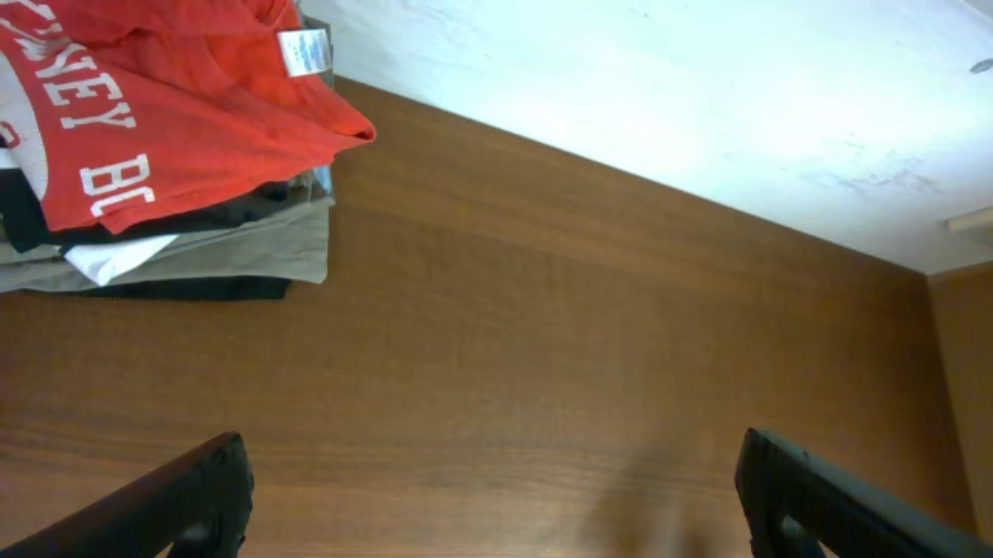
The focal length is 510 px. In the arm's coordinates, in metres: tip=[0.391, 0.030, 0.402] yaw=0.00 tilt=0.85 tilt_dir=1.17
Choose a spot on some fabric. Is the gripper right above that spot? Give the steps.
Fabric: at (222, 289)
Where the gripper would land: (310, 441)
Offset right in the image ≈ -0.089 m
Offset up in the image ≈ 0.128 m
Image right, in the arm's axes = (cos(yaw), sin(yaw)) = (cos(0.00), sin(0.00)) = (1.000, 0.000)
Image up, in the arm's axes = (-sin(yaw), cos(yaw)) = (0.000, 1.000)
Move = offset right · image right + offset up · image up = -0.089 · (1.000, 0.000) + 0.128 · (0.000, 1.000) = (-0.089, 0.128) m
New position = tip + move = (0.391, 0.030) + (-0.089, 0.128) = (0.302, 0.158) m
Length of the move = √((-0.089)² + 0.128²) = 0.156 m
Lined up (within 0.02 m)? 0.156 ≥ 0.02, so no
